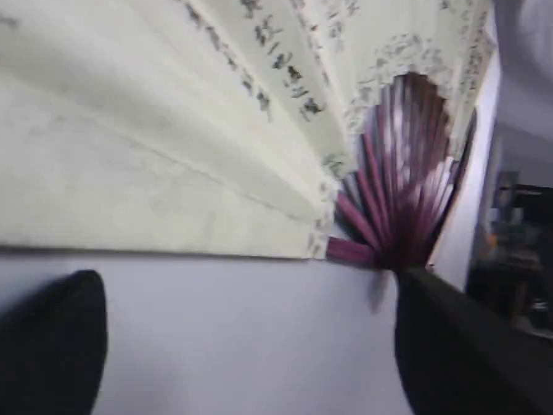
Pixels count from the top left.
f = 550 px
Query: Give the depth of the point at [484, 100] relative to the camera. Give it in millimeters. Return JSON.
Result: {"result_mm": 617}
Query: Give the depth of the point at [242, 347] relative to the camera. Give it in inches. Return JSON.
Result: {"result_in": 7.7}
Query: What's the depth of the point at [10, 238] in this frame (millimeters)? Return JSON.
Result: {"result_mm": 101}
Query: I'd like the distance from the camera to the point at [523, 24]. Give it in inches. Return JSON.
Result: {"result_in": 67.6}
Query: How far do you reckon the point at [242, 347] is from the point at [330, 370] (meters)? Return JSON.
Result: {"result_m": 0.101}
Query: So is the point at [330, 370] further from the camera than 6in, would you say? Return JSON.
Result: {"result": true}
